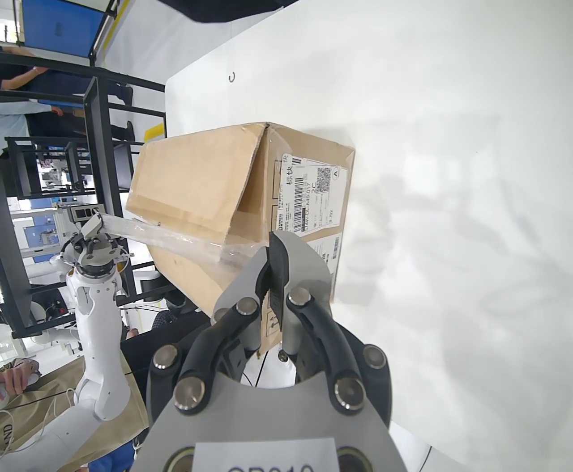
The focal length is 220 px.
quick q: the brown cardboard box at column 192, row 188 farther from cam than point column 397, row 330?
Nope.
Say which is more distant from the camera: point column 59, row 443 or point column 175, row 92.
Point column 175, row 92.
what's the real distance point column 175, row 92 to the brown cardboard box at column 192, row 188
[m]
0.555 meters.
